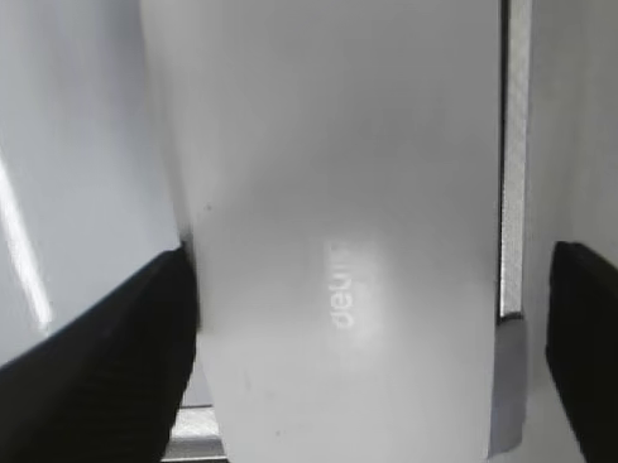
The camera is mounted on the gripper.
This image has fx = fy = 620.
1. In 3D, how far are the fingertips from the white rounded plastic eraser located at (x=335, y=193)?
Around 0.9 in to the white rounded plastic eraser located at (x=335, y=193).
